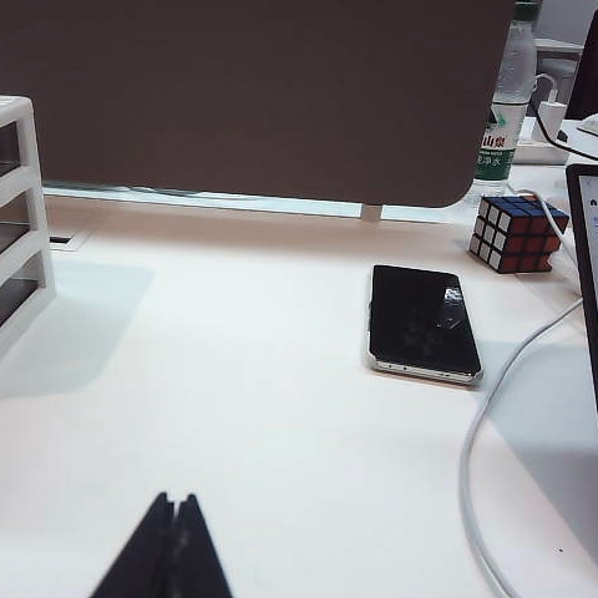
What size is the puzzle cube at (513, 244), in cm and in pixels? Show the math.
Real size ≈ 7.4 cm
Endpoints: (512, 196), (515, 272)
Size in the image = sqrt((515 - 512)^2 + (272 - 196)^2) = 76 px
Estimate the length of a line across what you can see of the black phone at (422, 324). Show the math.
Real size ≈ 7.8 cm
Endpoints: (369, 320), (471, 328)
Size in the image = sqrt((471 - 369)^2 + (328 - 320)^2) = 102 px
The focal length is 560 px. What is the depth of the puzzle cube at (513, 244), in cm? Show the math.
Depth = focal length * real size / size in the image = 560 * 7.4 / 76 = 54.5 cm
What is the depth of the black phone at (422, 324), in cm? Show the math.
Depth = focal length * real size / size in the image = 560 * 7.8 / 102 = 42.8 cm
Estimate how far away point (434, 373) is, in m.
0.395
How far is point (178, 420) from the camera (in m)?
0.353
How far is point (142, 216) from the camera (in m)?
0.656
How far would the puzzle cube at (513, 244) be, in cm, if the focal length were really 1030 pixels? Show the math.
Depth = focal length * real size / size in the image = 1030 * 7.4 / 76 = 100.3 cm
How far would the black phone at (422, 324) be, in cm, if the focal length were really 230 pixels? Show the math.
Depth = focal length * real size / size in the image = 230 * 7.8 / 102 = 17.6 cm
